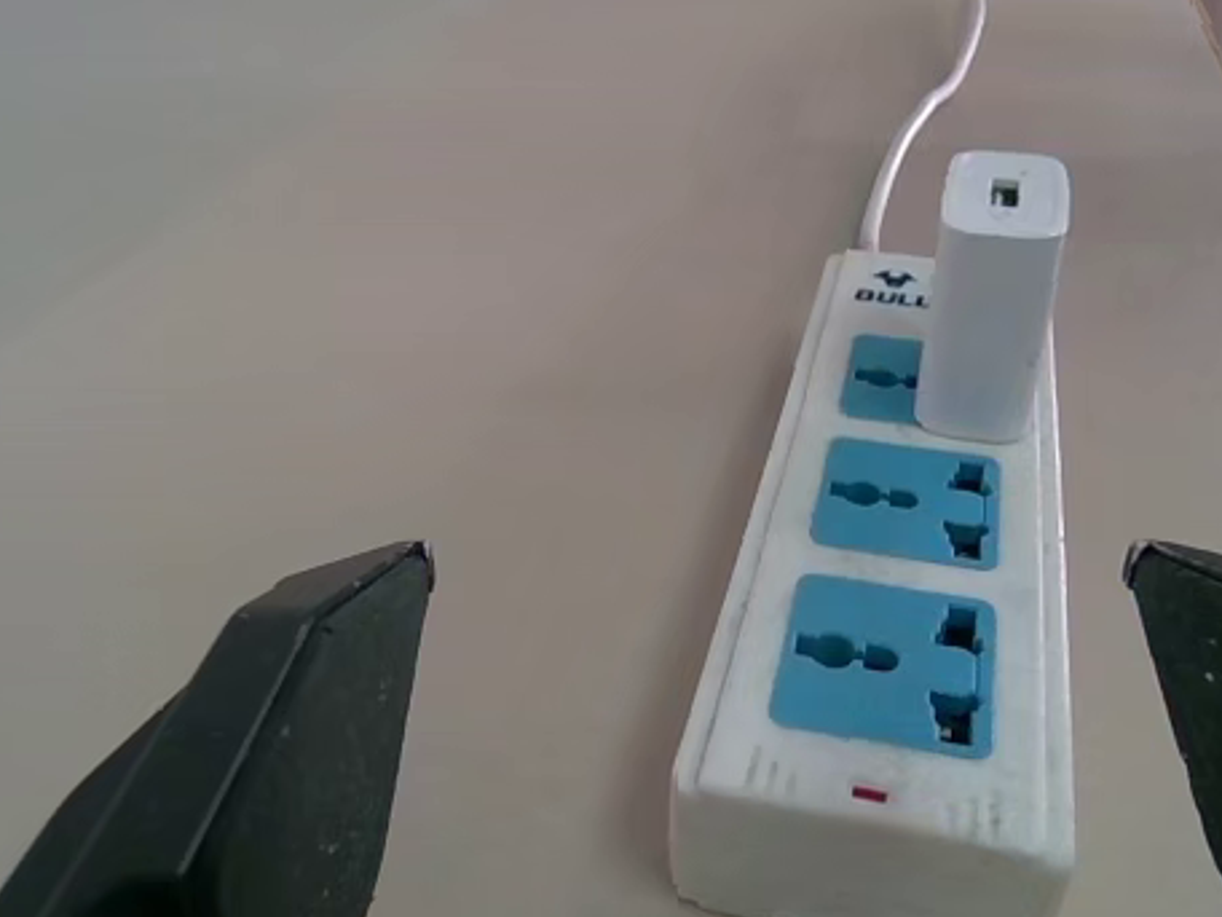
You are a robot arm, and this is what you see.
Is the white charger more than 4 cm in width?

no

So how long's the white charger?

5.6 cm

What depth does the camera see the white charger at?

19.6 cm

